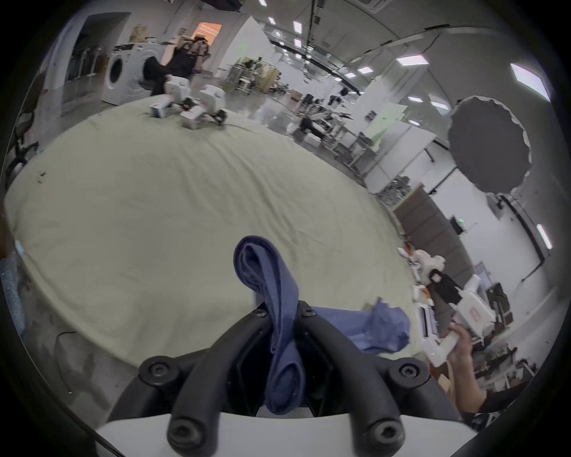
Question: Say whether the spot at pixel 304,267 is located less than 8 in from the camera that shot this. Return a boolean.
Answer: false

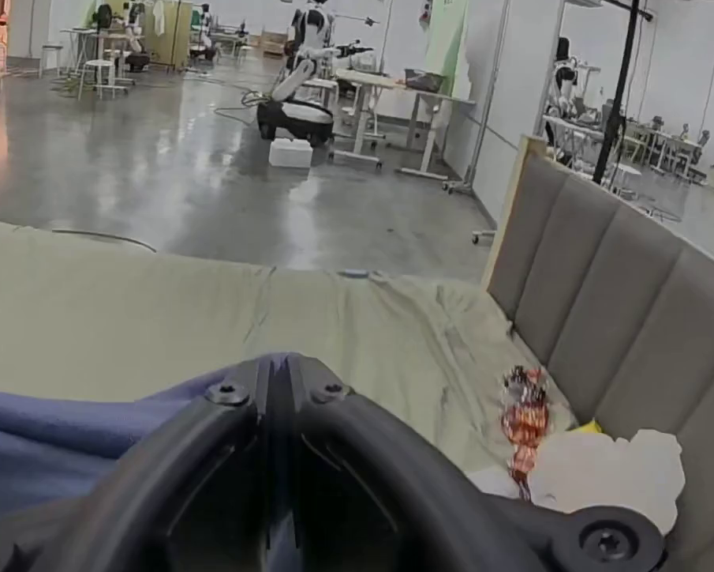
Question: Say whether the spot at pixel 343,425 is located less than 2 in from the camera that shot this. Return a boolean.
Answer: false

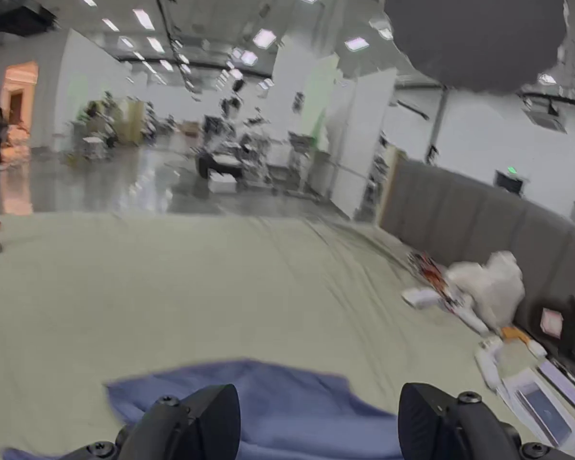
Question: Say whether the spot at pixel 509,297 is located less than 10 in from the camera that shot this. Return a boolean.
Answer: false

